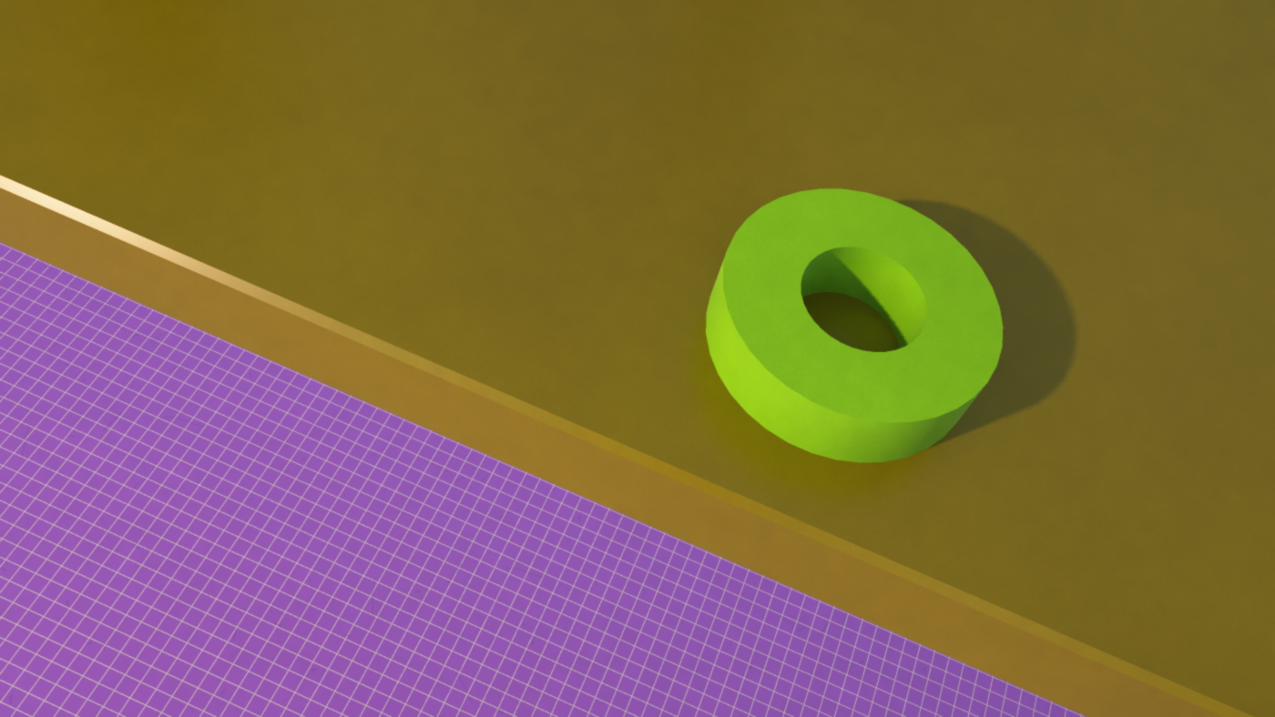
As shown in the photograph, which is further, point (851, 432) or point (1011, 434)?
point (1011, 434)

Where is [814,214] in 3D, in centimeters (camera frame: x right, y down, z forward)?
(4.5, -3.7, 30.0)

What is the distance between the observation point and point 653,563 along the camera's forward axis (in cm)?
121.4

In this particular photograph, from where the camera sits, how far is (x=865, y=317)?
309 millimetres

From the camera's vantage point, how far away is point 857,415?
0.877ft

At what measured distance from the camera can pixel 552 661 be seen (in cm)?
113.8

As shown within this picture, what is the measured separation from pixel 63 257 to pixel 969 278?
23.2 cm

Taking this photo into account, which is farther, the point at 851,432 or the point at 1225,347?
the point at 1225,347

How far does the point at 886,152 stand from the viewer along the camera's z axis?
1.133 feet

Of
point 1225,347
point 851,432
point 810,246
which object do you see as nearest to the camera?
point 851,432

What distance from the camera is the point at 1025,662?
0.913ft

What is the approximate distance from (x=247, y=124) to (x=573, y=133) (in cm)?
8.7

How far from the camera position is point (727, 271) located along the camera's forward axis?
11.20 inches

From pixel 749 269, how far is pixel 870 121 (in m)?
0.09

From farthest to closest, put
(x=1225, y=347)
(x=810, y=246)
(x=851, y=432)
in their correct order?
(x=1225, y=347)
(x=810, y=246)
(x=851, y=432)

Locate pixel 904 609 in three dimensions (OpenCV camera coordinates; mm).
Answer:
(64, 60, 280)

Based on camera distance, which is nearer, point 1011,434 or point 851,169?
point 1011,434

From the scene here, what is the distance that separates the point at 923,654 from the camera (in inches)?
47.57

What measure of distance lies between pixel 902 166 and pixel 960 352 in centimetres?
8.1

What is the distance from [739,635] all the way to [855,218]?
940 mm

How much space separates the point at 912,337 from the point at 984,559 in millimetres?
58

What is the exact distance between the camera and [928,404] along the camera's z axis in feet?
0.89

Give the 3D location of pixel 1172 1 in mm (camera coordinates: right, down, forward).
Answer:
(188, -125, 413)
